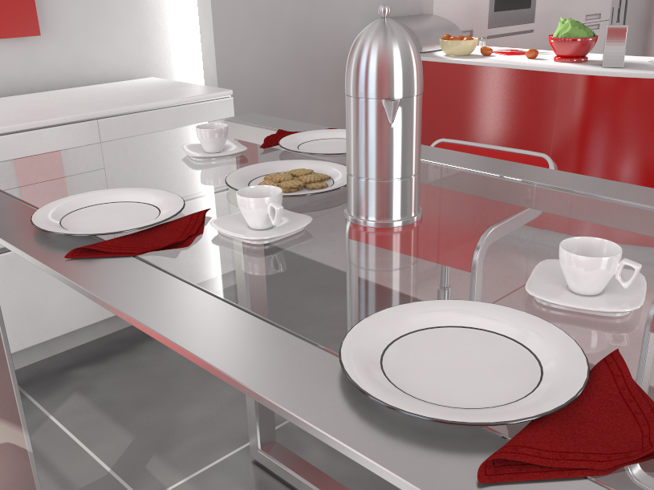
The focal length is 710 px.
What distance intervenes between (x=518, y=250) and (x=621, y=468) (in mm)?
418

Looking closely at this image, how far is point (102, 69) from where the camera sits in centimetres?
322

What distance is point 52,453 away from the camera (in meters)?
2.13

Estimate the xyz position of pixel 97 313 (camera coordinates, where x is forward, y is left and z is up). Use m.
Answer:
(2.72, 0.88, -0.26)

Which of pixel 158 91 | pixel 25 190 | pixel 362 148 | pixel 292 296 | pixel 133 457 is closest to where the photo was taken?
pixel 292 296

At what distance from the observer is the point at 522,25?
5125 millimetres

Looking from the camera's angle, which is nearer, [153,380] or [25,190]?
[25,190]

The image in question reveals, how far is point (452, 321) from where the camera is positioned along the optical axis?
703mm

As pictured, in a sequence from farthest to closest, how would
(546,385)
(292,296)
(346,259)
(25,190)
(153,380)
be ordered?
(153,380), (25,190), (346,259), (292,296), (546,385)

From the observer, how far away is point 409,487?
49 cm

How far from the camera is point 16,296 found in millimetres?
2475

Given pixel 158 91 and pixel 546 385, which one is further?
pixel 158 91

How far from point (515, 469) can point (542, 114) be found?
312 cm

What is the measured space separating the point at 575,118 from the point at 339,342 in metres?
2.91

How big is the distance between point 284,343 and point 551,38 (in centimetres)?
316

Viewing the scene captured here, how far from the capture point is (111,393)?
95.6 inches

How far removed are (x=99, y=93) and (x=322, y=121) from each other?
4.58 ft

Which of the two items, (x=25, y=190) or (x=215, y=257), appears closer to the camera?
(x=215, y=257)

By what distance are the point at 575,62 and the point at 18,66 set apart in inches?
98.7

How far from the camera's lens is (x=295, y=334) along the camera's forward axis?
0.70 meters

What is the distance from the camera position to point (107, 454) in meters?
2.12

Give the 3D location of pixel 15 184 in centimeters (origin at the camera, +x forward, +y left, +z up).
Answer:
(123, 54, 10)

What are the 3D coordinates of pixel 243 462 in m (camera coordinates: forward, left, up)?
(2.07, 0.24, -0.64)
